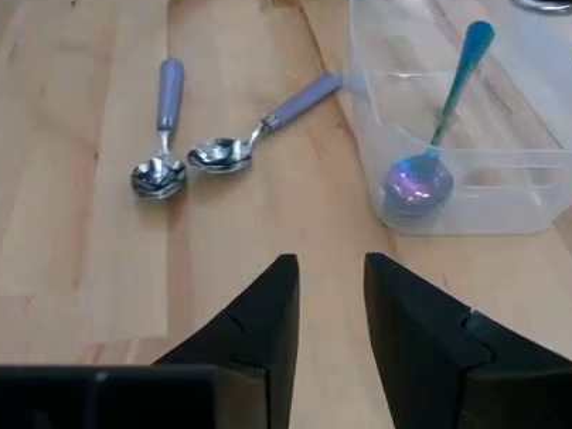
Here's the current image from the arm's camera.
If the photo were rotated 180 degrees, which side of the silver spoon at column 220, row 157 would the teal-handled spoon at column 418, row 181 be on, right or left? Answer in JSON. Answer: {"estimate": "left"}
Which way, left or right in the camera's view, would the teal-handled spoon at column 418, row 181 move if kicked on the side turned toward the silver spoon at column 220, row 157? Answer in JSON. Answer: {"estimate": "right"}
